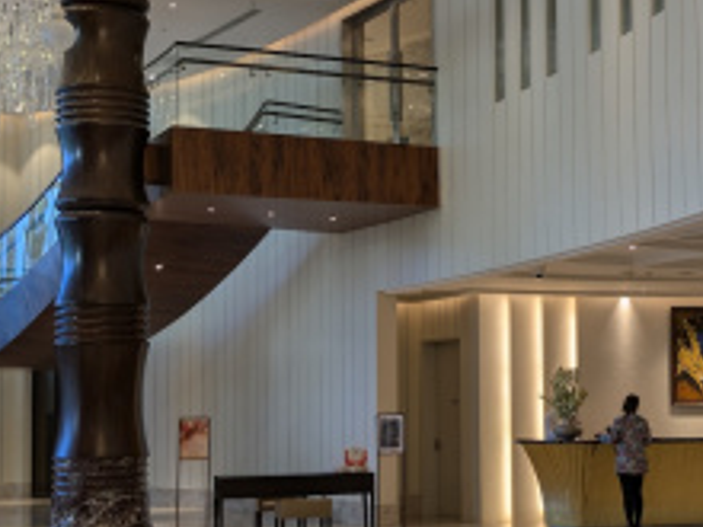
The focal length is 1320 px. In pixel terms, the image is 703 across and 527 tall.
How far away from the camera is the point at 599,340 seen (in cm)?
1744

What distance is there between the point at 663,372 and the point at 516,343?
2131 mm

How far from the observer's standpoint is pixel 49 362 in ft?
64.8

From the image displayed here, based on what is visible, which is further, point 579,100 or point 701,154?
point 579,100

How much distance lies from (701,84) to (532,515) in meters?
8.37

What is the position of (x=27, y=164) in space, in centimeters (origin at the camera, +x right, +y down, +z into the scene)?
(-591, -180, 2506)

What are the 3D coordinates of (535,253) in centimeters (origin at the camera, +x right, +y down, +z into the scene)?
(184, -9, 1313)

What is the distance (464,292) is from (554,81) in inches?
184

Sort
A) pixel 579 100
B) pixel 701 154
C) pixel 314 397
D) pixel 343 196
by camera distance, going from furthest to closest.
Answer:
1. pixel 314 397
2. pixel 343 196
3. pixel 579 100
4. pixel 701 154

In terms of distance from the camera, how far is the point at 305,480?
1320 centimetres

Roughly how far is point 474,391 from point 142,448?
5.08m

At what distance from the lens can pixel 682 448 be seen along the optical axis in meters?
15.2

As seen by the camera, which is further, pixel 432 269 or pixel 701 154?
pixel 432 269

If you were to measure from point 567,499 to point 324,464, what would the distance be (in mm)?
4066

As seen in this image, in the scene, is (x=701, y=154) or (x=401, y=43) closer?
(x=701, y=154)

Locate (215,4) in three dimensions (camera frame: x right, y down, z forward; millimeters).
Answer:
(-1784, -3443, 18098)

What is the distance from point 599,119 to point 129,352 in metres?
5.17

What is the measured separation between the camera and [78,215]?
13.5 m

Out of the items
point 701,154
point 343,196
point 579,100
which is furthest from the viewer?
point 343,196

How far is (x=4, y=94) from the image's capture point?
545 inches

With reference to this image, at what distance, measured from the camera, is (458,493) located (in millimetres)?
17668

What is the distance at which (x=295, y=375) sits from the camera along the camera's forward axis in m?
18.8

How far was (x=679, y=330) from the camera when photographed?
57.9ft
